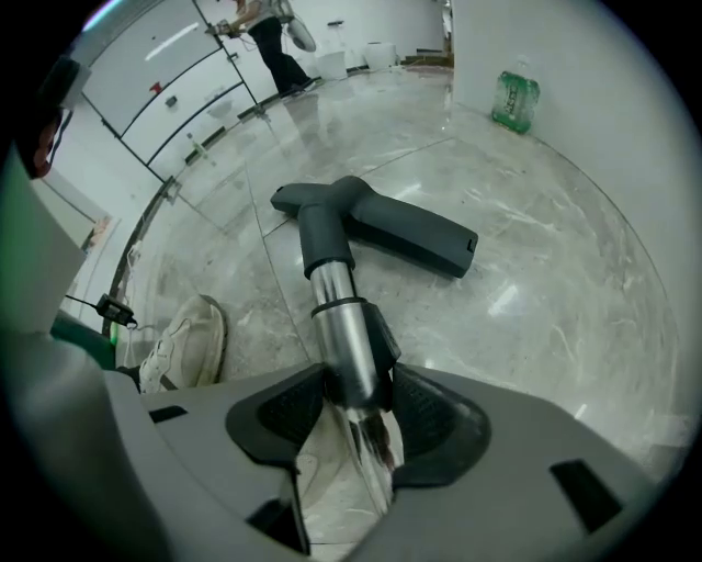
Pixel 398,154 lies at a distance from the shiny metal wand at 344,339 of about 30 centimetres.
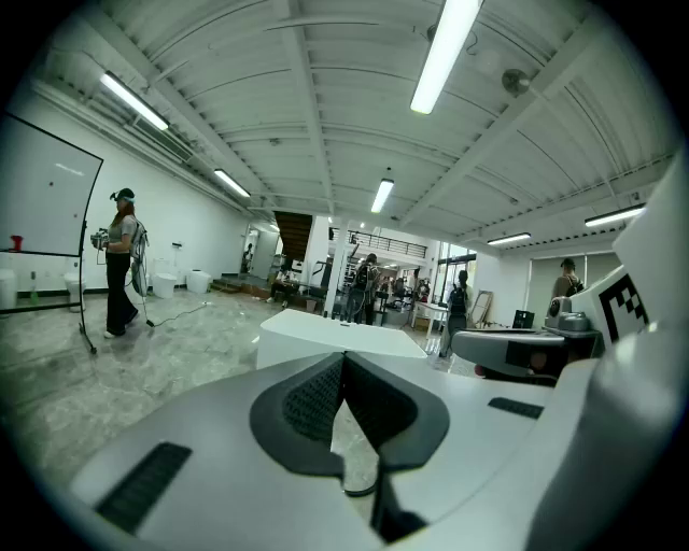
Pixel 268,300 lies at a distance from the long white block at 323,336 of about 328 centimetres.
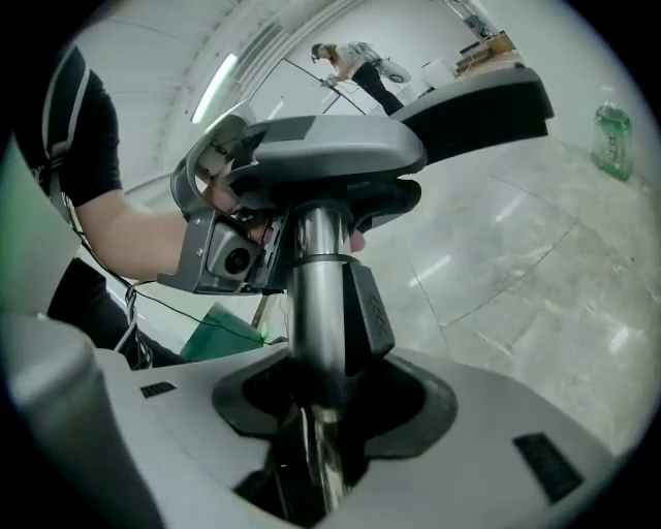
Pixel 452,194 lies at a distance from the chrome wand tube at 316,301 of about 63 centimetres.
